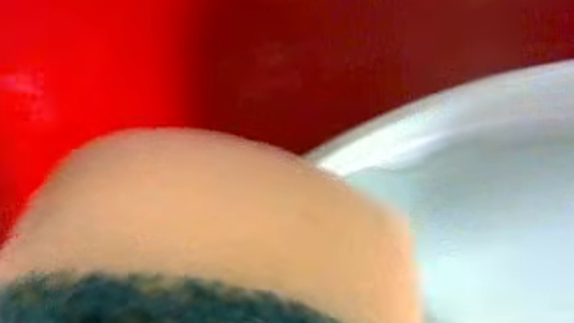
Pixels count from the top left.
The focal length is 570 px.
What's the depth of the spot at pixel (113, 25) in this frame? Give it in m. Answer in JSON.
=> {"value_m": 0.098}
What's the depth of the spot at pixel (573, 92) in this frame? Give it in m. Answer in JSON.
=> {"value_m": 0.111}
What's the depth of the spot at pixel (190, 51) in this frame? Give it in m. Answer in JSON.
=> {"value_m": 0.101}
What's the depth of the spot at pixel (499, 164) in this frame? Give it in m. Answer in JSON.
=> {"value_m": 0.113}
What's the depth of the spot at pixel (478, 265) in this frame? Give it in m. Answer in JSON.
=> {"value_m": 0.118}
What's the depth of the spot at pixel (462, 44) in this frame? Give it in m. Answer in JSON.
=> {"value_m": 0.111}
